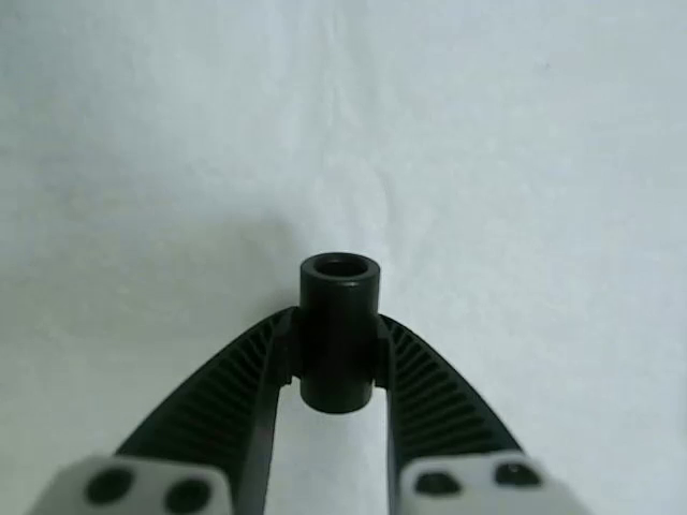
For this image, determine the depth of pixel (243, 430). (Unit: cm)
Around 9.0 centimeters
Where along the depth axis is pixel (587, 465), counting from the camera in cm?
Around 15.9 centimeters
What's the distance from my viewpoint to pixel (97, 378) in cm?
Around 15.0 centimeters
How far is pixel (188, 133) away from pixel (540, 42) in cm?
Around 10.6 centimeters
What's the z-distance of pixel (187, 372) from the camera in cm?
Around 15.0 centimeters
